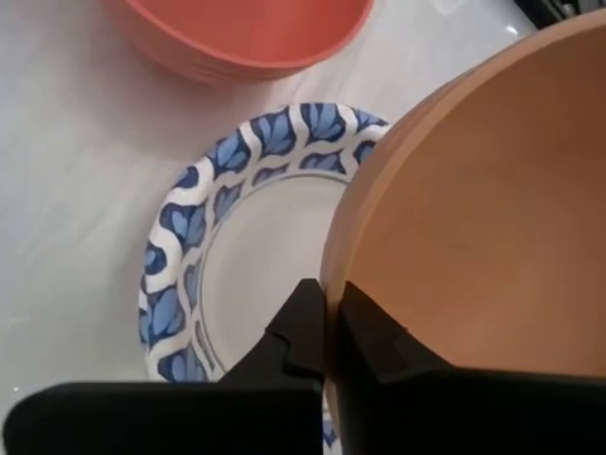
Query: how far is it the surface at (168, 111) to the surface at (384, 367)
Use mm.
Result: roughly 214 mm
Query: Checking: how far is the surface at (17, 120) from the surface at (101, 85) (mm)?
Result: roughly 47 mm
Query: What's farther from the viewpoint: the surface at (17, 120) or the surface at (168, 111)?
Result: the surface at (168, 111)
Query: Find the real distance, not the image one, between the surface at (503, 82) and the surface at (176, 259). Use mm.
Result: roughly 133 mm
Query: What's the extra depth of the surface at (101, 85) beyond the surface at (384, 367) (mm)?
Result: roughly 155 mm
